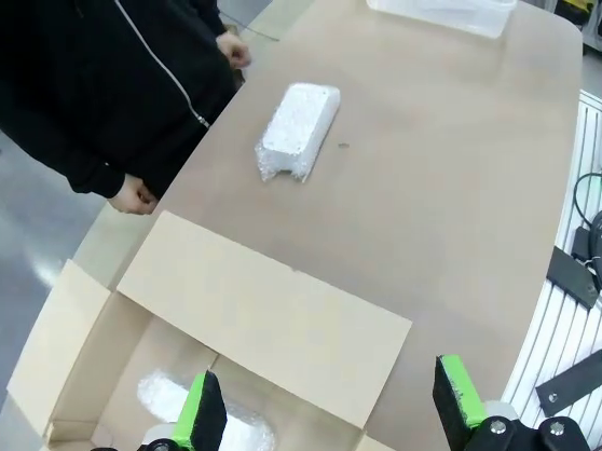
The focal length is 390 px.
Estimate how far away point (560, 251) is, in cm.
60.9
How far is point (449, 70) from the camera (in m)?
0.62
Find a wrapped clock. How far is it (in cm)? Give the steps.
Location: (298, 131)
Opposite edges: (271, 121), (322, 144)
Apparent span = √((322 - 271)² + (144 - 121)²) = 56 px
Real span ≈ 8.7 cm
Distance = focal length × real span / apparent span = 390 × 8.7 / 56 = 60.6 cm
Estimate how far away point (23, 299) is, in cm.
167.8
